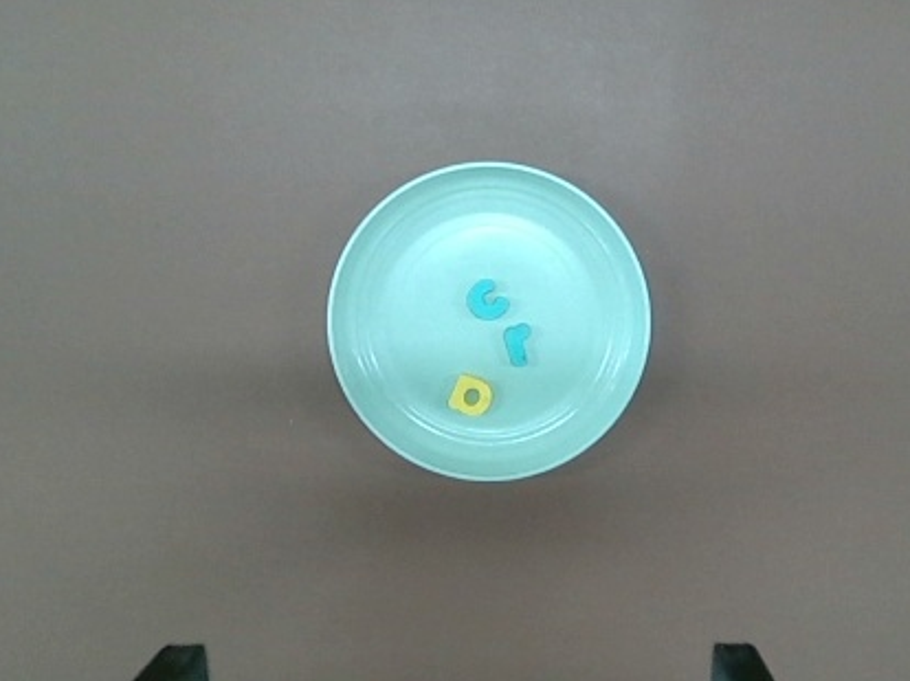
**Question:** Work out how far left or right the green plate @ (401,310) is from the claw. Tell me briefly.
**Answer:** Probably 2.5 in to the left.

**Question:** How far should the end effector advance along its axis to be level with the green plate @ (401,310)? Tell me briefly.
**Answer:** About 14.9 in.

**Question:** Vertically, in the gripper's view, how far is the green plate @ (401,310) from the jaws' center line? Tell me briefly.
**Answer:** 1.9 in up in the tool frame.

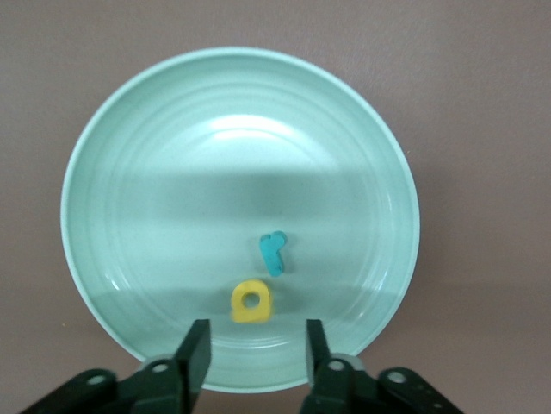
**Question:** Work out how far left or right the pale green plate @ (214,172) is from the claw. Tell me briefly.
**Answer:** Probably 1.1 in to the left.

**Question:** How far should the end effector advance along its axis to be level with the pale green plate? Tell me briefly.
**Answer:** About 1.5 in.

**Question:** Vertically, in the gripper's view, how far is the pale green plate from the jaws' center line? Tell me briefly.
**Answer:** 3.2 in up in the tool frame.

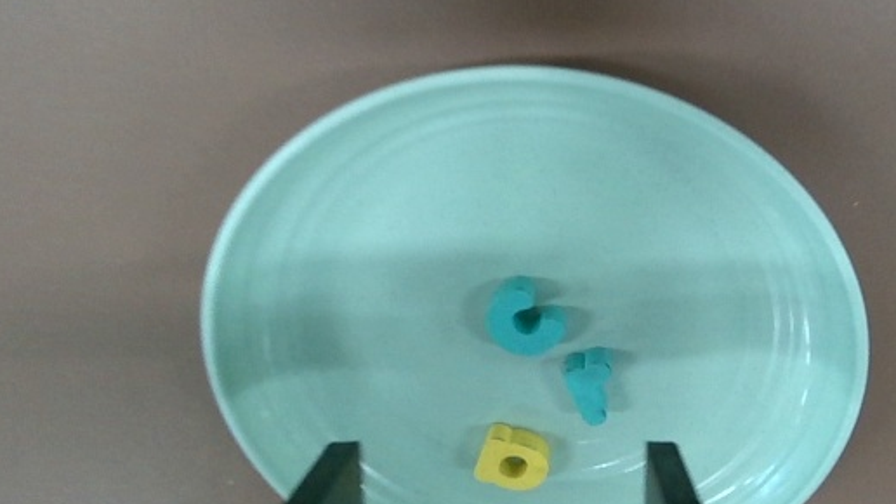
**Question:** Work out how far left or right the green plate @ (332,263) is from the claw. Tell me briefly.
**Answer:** Probably 2.2 in to the left.

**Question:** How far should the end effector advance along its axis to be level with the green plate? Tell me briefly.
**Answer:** About 1.8 in.

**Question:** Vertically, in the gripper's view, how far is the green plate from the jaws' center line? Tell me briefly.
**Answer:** 1.7 in up in the tool frame.

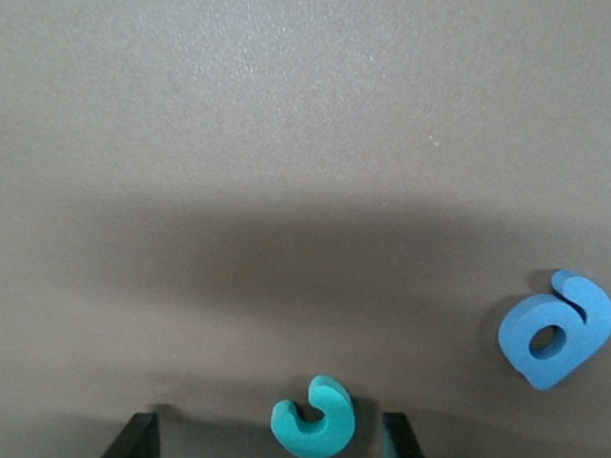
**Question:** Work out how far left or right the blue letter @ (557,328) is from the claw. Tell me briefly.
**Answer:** Probably 3.4 in to the right.

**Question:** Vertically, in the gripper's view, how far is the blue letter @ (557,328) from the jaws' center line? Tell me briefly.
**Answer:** 1.5 in up in the tool frame.

